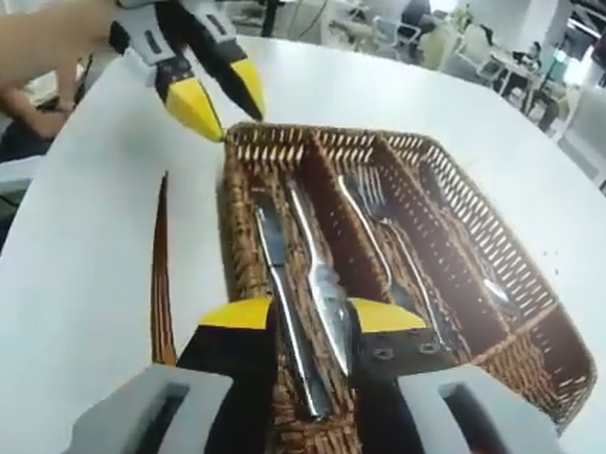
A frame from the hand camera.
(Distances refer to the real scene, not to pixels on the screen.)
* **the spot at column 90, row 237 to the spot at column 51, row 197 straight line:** 7.0 cm.
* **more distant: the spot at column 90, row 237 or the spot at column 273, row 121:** The spot at column 273, row 121.
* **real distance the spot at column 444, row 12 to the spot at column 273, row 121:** 457.1 cm.
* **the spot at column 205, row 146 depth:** 30.6 cm.
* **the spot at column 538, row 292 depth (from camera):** 21.3 cm.
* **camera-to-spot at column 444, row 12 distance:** 318.1 cm.
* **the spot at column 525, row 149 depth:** 56.8 cm.
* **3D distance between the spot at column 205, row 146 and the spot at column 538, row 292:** 37.0 cm.
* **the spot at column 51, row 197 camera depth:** 20.6 cm.
